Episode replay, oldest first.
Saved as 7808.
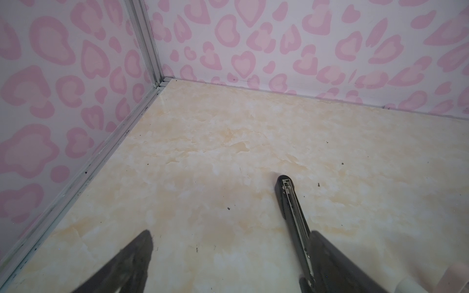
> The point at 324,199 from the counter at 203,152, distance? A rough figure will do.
roughly 249 mm
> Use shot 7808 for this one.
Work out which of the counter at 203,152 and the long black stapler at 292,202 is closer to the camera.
the long black stapler
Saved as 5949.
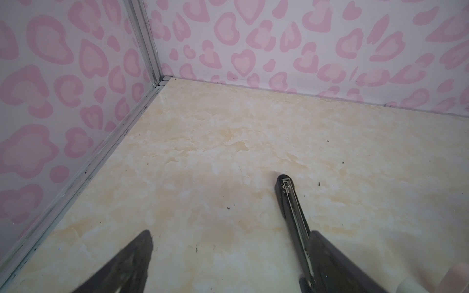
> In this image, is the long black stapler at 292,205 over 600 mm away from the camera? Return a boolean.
false
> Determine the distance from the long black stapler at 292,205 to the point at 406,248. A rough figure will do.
roughly 179 mm
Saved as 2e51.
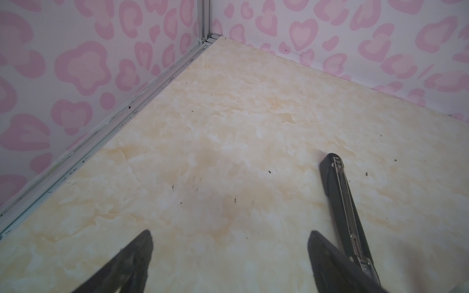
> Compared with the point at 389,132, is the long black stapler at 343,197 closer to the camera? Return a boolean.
true
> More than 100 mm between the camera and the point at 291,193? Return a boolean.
true
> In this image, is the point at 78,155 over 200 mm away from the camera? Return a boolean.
true
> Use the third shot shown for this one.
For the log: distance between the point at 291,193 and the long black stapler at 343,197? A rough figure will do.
roughly 70 mm
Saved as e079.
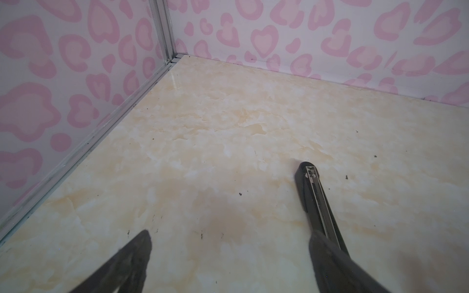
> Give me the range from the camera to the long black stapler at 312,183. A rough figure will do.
roughly 231 mm
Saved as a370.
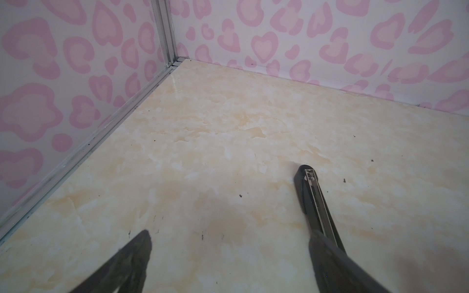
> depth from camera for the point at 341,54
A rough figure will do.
roughly 415 mm
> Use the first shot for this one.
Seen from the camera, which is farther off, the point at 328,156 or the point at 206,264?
the point at 328,156
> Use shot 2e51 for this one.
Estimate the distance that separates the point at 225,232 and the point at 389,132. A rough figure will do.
roughly 404 mm
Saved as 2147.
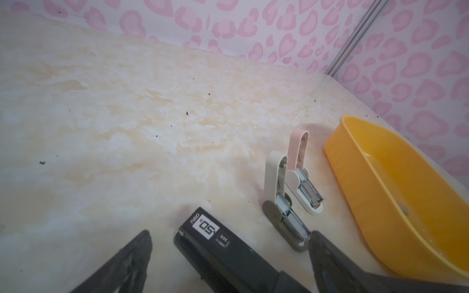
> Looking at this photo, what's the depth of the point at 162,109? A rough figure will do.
roughly 267 mm
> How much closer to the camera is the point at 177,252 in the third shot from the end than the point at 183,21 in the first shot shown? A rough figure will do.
248 mm
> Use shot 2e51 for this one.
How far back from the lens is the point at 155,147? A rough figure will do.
roughly 278 mm
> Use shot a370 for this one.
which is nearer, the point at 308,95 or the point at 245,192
the point at 245,192
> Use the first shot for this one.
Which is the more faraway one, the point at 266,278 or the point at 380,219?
the point at 380,219
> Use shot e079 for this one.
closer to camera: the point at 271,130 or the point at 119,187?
the point at 119,187
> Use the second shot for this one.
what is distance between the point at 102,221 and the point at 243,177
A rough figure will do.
roughly 246 mm
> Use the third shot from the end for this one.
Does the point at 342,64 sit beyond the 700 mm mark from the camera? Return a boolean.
false
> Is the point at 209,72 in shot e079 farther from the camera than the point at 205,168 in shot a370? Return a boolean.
true
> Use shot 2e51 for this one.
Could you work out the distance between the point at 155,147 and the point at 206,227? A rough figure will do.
roughly 149 mm
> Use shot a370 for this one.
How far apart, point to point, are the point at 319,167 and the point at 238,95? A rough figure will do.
roughly 235 mm
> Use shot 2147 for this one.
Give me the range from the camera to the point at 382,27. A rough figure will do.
roughly 599 mm
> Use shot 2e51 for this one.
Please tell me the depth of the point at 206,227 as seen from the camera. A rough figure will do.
roughly 221 mm
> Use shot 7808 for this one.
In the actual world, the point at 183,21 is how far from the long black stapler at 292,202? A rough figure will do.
roughly 499 mm
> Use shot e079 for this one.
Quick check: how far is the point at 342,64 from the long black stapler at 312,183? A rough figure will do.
roughly 366 mm
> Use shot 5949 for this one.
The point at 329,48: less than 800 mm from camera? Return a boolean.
true
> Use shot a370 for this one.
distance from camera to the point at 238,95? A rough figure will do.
roughly 405 mm
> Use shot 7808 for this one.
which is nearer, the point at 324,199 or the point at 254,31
the point at 324,199
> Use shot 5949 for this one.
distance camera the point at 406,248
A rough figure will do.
roughly 248 mm
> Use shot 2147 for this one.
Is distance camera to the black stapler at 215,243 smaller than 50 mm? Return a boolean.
false
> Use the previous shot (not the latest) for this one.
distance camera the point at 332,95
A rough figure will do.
roughly 424 mm
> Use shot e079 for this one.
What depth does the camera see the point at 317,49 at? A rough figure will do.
roughly 423 mm
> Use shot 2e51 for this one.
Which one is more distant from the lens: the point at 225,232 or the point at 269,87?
the point at 269,87
